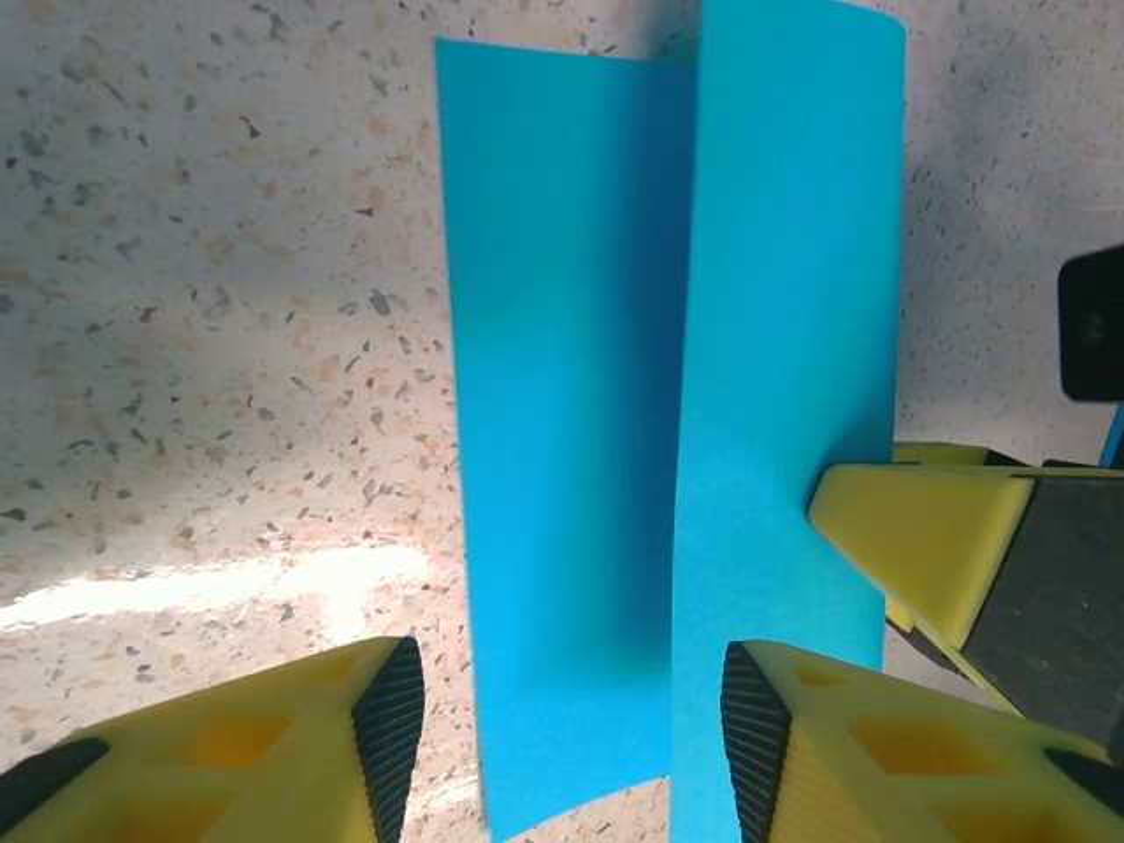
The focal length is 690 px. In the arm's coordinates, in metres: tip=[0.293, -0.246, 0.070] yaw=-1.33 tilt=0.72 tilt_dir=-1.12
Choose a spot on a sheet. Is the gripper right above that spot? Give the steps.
Sheet: at (580, 441)
Spot straight below the gripper: (378, 518)
Offset right in the image ≈ 0.047 m
Offset up in the image ≈ 0.007 m
Image right, in the arm's axes = (cos(yaw), sin(yaw)) = (cos(-1.33), sin(-1.33)) = (0.238, -0.971)
Image up, in the arm's axes = (-sin(yaw), cos(yaw)) = (0.971, 0.238)
Move = offset right × image right + offset up × image up = 0.047 × (0.238, -0.971) + 0.007 × (0.971, 0.238) = (0.018, -0.044) m
Goal = tip + move = (0.293, -0.246) + (0.018, -0.044) = (0.311, -0.290) m
Distance to move = √(0.018² + (-0.044)²) = 0.048 m
Lined up (within 0.02 m)? 0.048 ≥ 0.02, so no
